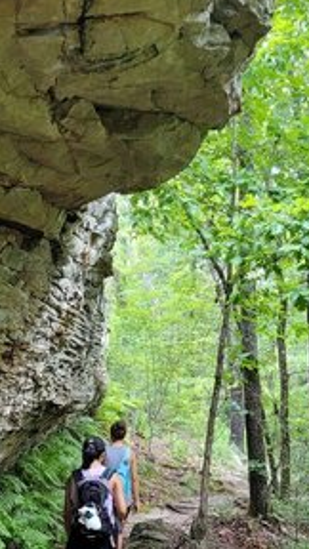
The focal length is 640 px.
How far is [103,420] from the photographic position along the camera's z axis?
52.3 feet

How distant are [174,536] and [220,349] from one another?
11.6ft

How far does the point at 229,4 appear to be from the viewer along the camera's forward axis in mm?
5668

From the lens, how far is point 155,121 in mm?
6359

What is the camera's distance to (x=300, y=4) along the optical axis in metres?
12.0

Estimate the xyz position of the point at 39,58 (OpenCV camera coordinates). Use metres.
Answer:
(-0.88, -1.60, 5.04)

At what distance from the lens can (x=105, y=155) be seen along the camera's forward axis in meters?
6.68

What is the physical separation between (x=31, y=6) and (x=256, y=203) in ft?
19.4

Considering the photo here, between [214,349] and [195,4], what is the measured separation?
16.6m

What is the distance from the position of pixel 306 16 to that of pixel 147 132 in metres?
7.02

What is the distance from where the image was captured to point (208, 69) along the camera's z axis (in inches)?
228

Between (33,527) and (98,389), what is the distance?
5917mm

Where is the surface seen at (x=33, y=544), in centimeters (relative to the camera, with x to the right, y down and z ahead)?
(-178, 398, 883)

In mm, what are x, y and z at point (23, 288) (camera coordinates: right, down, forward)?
(-1665, 191, 8050)

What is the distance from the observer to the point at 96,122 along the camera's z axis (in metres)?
6.06

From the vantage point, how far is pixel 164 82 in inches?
226

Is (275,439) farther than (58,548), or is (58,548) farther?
(275,439)

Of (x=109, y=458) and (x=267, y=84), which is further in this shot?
(x=267, y=84)

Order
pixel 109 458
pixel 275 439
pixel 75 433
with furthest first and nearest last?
pixel 275 439, pixel 75 433, pixel 109 458

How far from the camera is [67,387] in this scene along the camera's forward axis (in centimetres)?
1169

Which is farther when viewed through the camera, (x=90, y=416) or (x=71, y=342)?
(x=90, y=416)

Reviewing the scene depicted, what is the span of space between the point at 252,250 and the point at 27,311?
375cm

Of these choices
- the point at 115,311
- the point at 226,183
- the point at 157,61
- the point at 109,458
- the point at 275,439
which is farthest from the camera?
the point at 115,311
